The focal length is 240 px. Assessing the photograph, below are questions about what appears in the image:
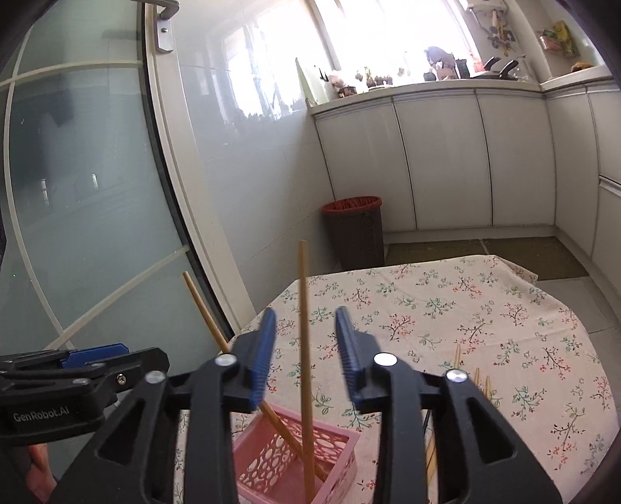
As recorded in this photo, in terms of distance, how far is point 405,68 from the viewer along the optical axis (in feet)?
3.764

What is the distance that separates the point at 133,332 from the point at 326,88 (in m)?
1.569

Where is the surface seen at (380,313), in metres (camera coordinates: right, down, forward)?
(0.122, 0.093, 0.374)

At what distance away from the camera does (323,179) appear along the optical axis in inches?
43.94

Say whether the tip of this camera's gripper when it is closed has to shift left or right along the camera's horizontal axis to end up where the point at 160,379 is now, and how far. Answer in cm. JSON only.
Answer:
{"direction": "left", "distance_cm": 5.1}

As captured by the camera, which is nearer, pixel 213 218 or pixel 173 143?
pixel 173 143

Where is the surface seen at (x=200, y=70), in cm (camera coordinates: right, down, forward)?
(-28.9, -51.1, 45.8)

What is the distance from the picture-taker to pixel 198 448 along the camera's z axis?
0.129 feet

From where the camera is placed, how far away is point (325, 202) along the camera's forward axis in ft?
3.655

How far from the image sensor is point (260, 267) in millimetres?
699

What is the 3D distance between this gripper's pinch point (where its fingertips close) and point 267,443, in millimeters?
119

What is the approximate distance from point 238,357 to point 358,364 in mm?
44

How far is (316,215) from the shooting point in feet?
3.371

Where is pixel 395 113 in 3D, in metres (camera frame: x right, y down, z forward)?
(0.399, -0.642, 0.872)

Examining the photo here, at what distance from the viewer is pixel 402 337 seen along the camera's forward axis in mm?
313

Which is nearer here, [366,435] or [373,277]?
[366,435]

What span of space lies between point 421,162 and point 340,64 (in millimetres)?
1136

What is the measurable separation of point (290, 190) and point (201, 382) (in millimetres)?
840

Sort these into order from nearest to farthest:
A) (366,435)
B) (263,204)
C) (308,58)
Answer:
1. (366,435)
2. (263,204)
3. (308,58)

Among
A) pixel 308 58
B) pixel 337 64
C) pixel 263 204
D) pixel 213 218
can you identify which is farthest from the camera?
pixel 337 64

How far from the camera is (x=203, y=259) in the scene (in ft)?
1.286

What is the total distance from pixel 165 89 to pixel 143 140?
10.9 cm

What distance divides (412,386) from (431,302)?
339 mm

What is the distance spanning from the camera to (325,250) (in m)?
1.089

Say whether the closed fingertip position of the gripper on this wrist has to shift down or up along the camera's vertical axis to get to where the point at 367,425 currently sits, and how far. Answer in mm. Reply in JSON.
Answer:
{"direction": "down", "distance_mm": 146}

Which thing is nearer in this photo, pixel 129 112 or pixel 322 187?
pixel 129 112

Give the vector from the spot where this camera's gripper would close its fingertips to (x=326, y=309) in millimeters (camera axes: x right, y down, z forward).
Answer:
(36, 59, 299)
